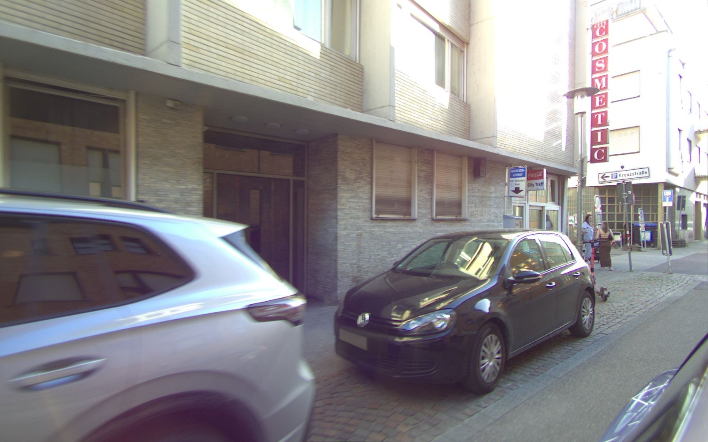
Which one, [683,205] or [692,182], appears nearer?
[683,205]

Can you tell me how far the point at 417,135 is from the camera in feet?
23.7

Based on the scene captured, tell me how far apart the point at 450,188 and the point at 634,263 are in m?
9.19

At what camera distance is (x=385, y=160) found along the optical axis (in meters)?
7.59

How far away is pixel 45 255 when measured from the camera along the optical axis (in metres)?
1.36

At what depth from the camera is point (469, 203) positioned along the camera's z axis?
9.13 metres

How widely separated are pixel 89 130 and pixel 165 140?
90cm

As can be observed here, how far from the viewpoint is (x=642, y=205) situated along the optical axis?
2251 cm

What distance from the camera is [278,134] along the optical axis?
270 inches

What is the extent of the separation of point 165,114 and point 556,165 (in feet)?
35.1

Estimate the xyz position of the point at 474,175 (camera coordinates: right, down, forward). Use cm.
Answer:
(315, -101, 923)

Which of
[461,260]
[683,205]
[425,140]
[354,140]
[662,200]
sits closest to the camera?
[461,260]

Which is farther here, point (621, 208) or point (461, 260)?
point (621, 208)

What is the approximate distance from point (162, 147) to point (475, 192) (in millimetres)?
7223

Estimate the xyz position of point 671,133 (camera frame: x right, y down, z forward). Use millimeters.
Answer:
(17658, -4381, 20080)

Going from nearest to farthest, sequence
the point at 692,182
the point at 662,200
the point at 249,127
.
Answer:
the point at 249,127 → the point at 662,200 → the point at 692,182

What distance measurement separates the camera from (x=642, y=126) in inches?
819

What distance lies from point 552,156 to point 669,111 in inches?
556

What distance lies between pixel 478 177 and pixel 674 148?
60.4 feet

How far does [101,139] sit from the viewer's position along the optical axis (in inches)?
187

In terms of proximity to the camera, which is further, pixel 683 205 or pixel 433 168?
pixel 683 205

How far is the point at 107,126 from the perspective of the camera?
15.8ft

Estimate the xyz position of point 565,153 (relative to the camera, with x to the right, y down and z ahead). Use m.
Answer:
(7.38, -2.07, 12.49)
